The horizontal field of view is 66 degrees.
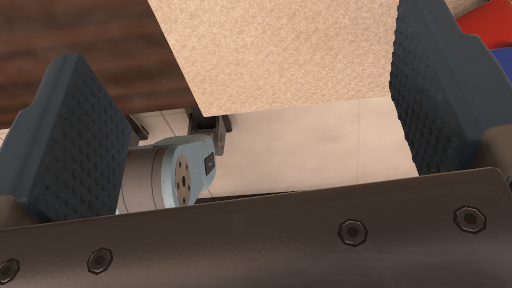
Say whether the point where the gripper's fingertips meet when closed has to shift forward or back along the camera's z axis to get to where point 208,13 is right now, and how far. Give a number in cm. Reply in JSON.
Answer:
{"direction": "forward", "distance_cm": 18.3}

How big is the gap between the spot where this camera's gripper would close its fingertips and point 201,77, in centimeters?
24.9

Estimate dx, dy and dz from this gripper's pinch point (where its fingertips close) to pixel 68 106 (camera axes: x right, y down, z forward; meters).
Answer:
(-0.049, 0.014, -0.019)

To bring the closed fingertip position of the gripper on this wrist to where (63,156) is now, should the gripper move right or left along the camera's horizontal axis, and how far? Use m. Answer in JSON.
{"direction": "left", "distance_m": 0.048}

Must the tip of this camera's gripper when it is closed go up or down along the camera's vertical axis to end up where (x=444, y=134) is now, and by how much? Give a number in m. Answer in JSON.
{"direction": "down", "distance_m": 0.022}

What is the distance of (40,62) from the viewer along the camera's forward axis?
467mm

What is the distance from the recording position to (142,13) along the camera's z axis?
408mm

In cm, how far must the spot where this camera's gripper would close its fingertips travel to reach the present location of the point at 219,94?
26.3

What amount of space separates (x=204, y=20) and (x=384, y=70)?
0.167 m

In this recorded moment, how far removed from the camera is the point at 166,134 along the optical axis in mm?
1304

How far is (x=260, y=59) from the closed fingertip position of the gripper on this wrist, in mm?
227

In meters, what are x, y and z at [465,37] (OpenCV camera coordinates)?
(0.050, -0.025, 0.093)

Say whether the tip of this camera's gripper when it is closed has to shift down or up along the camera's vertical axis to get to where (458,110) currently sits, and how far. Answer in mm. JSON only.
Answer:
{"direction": "down", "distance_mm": 17}

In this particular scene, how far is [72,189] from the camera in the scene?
0.106 meters

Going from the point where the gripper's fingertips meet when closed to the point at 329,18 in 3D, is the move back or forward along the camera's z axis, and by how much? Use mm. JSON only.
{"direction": "forward", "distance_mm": 184}

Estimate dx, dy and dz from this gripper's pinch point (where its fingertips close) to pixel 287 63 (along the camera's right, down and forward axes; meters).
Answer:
(0.032, -0.049, 0.224)

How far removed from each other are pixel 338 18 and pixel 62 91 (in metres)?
0.251

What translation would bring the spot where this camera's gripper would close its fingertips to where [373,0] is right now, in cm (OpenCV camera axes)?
(9.3, -8.5, 17.0)

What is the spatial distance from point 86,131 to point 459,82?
0.101 meters

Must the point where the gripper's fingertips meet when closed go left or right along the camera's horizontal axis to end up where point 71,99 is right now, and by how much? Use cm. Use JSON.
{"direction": "left", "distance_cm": 4.9}
